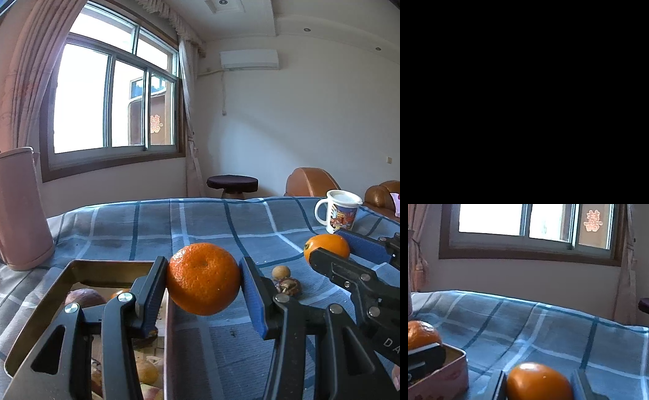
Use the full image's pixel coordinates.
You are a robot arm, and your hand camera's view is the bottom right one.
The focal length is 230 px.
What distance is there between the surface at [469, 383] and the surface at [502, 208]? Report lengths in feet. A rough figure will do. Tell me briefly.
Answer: ~5 ft
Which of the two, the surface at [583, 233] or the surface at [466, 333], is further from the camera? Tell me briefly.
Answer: The surface at [583, 233] is more distant.
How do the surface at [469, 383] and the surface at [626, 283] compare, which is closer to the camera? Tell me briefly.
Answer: Pretty sure it's the surface at [469, 383].
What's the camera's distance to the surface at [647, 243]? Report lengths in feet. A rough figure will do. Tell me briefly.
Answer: Around 8 ft.
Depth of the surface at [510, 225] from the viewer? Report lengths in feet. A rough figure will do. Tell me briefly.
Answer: About 5 ft from the camera.
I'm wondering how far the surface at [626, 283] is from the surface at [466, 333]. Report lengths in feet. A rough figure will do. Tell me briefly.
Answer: Close to 7 ft.
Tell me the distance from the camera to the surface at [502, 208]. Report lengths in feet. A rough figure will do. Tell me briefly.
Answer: Depth: 5 ft.
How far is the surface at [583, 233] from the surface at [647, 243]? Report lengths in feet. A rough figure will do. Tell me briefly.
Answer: Looks like 3 ft.
